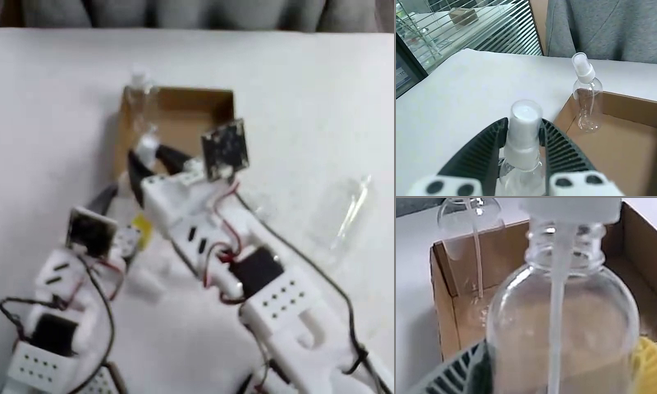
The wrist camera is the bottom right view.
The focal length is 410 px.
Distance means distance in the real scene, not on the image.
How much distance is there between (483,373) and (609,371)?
32 millimetres

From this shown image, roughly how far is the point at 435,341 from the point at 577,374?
0.216 metres

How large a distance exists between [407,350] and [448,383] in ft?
0.696

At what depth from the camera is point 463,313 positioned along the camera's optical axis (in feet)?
1.073

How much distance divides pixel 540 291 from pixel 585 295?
0.036 feet

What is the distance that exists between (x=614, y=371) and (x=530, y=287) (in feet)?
0.098

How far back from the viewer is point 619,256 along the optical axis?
1.178 feet

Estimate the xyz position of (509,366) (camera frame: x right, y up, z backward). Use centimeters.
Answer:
(-0.4, -1.8, -10.8)

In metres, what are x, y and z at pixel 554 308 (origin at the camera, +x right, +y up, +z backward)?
(0.007, -0.003, -0.100)

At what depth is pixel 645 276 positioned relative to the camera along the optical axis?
33.0cm

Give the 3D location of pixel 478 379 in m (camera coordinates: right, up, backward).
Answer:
(-0.012, -0.021, -0.106)

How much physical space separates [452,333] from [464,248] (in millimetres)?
60

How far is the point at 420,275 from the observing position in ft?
1.234

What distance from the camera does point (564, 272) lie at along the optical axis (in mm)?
99

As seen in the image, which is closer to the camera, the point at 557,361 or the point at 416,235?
the point at 557,361

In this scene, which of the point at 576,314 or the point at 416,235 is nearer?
the point at 576,314

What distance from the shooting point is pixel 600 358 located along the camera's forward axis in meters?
0.102

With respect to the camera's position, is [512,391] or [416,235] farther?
[416,235]

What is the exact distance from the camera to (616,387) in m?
0.105

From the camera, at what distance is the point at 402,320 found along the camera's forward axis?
33.0 cm

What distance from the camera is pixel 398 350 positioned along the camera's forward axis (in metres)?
0.303
